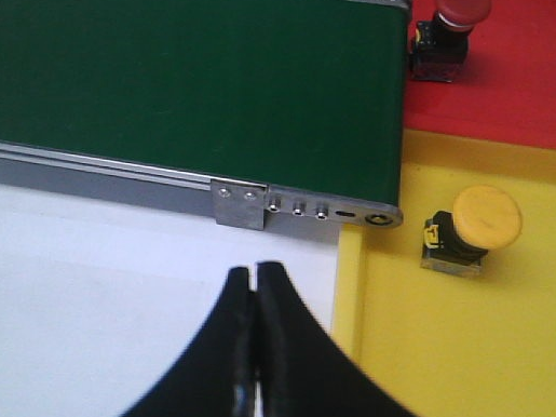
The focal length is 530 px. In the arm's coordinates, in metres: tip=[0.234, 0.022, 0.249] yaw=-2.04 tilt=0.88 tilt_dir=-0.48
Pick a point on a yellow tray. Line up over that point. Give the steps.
Yellow tray: at (493, 351)
Where the gripper would land: (260, 409)
Offset right in the image ≈ 0.145 m
Offset up in the image ≈ 0.032 m
Image right, in the arm's axes = (cos(yaw), sin(yaw)) = (cos(-2.04), sin(-2.04)) = (-0.452, -0.892)
Image up, in the arm's axes = (-sin(yaw), cos(yaw)) = (0.892, -0.452)
Move = offset right × image right + offset up × image up = 0.145 × (-0.452, -0.892) + 0.032 × (0.892, -0.452) = (-0.037, -0.144) m
Goal = tip + move = (0.234, 0.022) + (-0.037, -0.144) = (0.197, -0.122) m
Distance to move = √((-0.037)² + (-0.144)²) = 0.149 m
Lined up before the move (within 0.02 m)? 0.149 ≥ 0.02, so no
